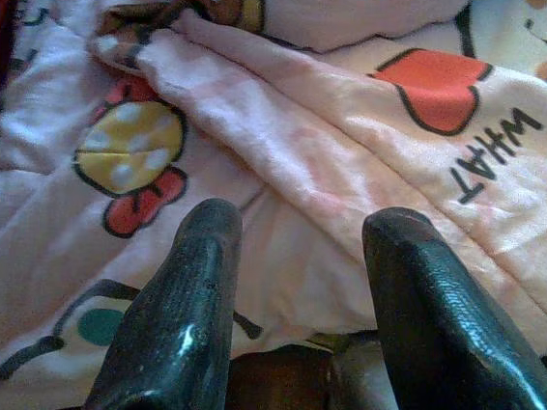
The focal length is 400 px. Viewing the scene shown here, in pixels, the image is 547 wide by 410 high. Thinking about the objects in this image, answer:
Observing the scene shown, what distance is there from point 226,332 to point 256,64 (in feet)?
0.62

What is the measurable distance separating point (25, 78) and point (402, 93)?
0.805 feet

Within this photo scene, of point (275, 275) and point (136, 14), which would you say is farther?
point (136, 14)

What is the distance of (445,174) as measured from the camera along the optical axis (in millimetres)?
209

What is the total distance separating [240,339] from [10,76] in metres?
0.29

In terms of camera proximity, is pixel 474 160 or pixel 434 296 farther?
pixel 474 160

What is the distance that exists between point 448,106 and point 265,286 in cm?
14.5

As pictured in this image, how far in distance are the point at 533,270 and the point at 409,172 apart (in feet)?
0.28

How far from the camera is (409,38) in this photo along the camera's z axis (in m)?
0.24

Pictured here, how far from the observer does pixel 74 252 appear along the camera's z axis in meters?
0.23

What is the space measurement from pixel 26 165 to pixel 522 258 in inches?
11.63

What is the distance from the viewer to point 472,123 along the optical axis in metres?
0.22

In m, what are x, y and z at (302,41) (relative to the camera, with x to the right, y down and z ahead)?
(0.018, -0.100, 0.234)

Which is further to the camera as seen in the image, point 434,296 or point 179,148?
point 179,148

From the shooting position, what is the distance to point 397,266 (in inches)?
3.02

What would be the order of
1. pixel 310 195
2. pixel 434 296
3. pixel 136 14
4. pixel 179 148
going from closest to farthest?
1. pixel 434 296
2. pixel 310 195
3. pixel 179 148
4. pixel 136 14

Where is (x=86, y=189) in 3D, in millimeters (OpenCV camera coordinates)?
(-112, -9, 232)

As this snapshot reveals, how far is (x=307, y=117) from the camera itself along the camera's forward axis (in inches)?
8.47

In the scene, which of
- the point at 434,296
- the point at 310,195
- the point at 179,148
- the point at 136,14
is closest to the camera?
the point at 434,296

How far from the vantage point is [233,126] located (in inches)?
8.41

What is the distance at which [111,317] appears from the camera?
22.8 cm

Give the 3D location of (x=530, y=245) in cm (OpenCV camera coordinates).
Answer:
(13.8, 2.2, 20.7)

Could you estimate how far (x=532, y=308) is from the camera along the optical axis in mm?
211
